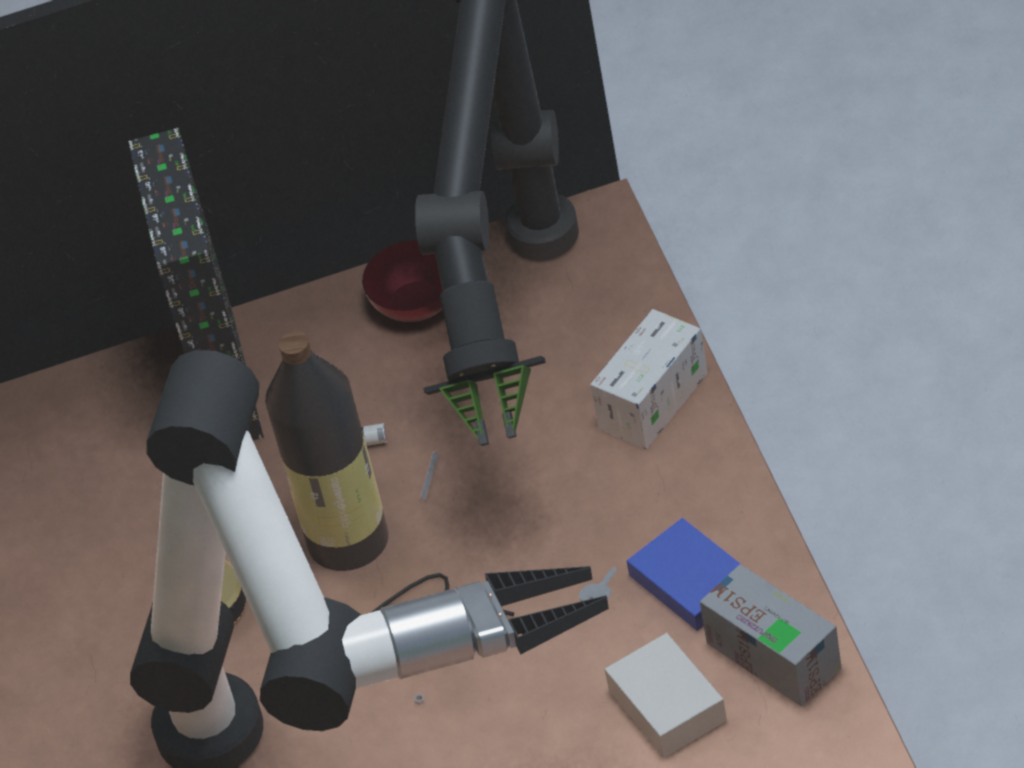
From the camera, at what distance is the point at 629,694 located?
12.179ft

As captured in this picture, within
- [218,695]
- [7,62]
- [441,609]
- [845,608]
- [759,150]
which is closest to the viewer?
[441,609]

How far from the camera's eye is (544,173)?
4103 millimetres

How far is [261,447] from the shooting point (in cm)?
405.2

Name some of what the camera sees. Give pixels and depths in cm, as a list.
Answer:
- box (649,379): 393.7 cm

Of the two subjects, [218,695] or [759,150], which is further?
[759,150]

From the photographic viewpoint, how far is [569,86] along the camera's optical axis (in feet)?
13.918

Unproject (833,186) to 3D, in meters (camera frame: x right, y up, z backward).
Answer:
(0.439, 0.270, -5.096)

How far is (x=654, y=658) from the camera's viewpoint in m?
3.737

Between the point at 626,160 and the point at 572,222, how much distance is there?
1.034 m

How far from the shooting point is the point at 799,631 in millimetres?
3692

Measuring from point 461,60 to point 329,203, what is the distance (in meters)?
0.480

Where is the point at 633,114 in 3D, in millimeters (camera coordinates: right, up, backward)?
(171, 379, -5245)

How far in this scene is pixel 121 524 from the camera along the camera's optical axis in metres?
4.007

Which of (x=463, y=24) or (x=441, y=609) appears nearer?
(x=441, y=609)

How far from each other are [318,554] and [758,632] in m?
0.501

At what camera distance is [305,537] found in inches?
154.13

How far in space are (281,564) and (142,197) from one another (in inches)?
25.51
